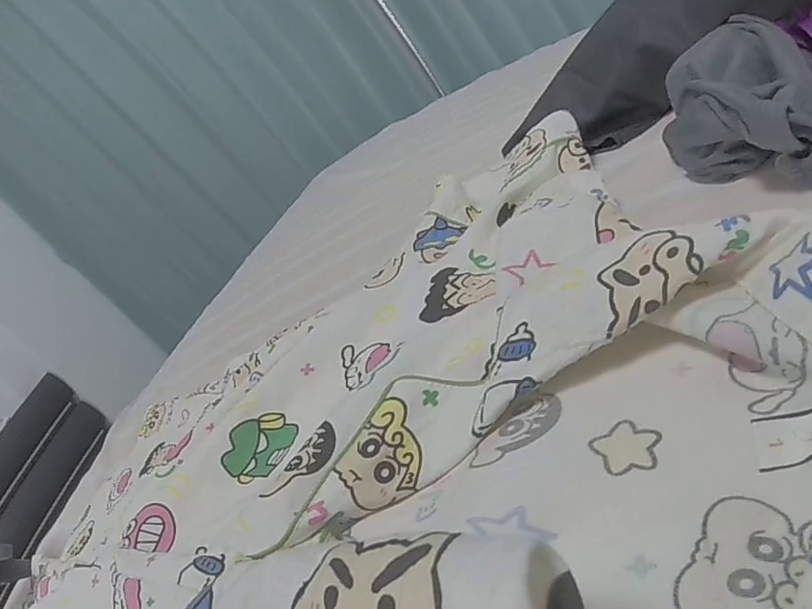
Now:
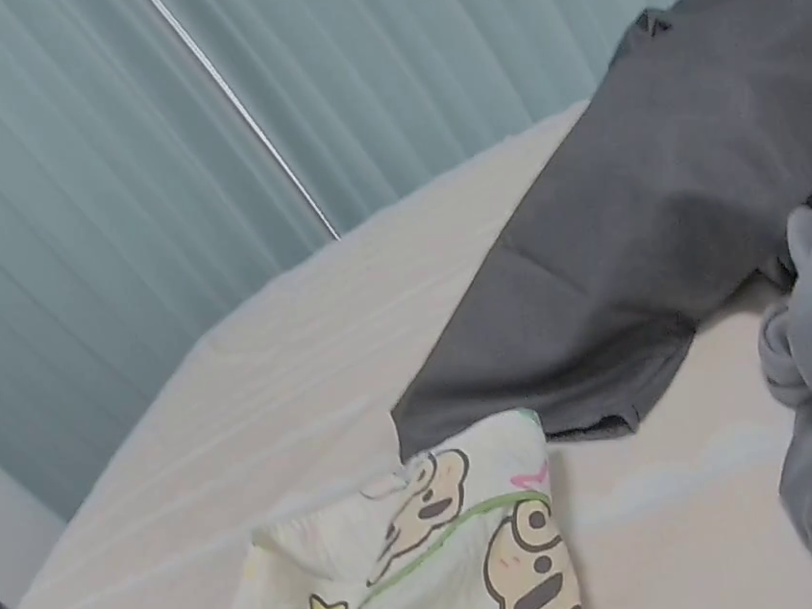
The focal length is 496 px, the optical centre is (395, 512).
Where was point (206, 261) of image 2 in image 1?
[321, 109]
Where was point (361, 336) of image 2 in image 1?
[478, 140]
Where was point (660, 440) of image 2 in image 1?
[631, 148]
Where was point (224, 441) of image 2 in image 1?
[374, 204]
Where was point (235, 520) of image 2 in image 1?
[396, 224]
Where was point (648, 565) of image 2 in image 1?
[613, 177]
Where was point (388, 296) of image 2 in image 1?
[497, 120]
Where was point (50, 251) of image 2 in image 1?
[173, 96]
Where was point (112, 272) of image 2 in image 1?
[232, 116]
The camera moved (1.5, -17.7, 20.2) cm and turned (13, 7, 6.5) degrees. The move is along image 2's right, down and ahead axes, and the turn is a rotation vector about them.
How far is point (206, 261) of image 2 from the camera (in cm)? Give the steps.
Same point in image 1: (321, 109)
Lens distortion: too large to triangulate
Depth by eye ≈ 123.2 cm
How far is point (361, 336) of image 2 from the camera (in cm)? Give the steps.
Same point in image 1: (478, 140)
Lens distortion: too large to triangulate
Depth by eye ≈ 39.2 cm
